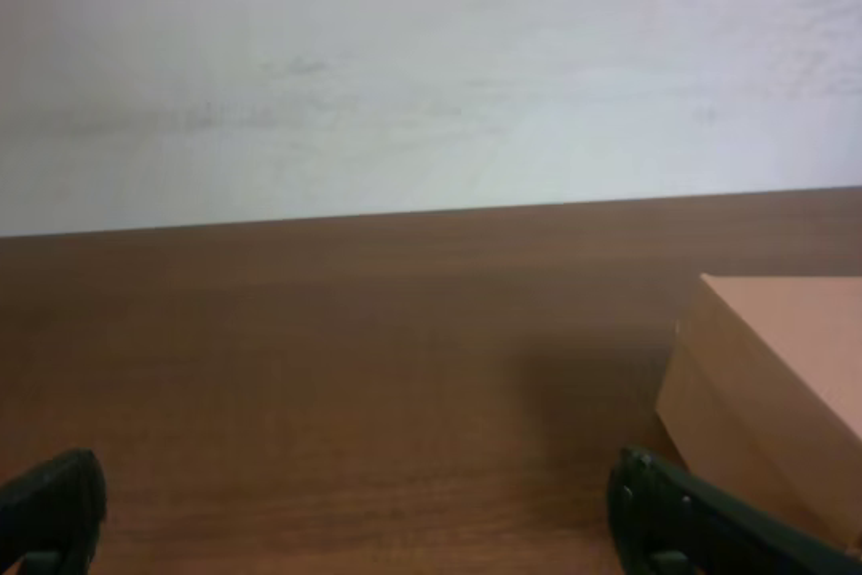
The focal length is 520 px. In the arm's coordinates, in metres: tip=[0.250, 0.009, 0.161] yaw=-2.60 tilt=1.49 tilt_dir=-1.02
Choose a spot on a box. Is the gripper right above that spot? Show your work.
Box: pixel (765, 392)
Where the gripper would land: below the picture
Offset right in the picture ≈ 0.181 m
Offset up in the picture ≈ 0.115 m
Picture right, in the arm's axes = (cos(yaw), sin(yaw)) = (cos(-2.60), sin(-2.60)) = (-0.857, -0.516)
Picture up, in the arm's axes = (-sin(yaw), cos(yaw)) = (0.516, -0.857)
Move = offset right × picture right + offset up × picture up = 0.181 × (-0.857, -0.516) + 0.115 × (0.516, -0.857) = (-0.096, -0.192) m
Goal = tip + move = (0.250, 0.009) + (-0.096, -0.192) = (0.154, -0.183) m
Distance to move = √((-0.096)² + (-0.192)²) = 0.215 m
Lined up (within 0.02 m)? 0.215 ≥ 0.02, so no
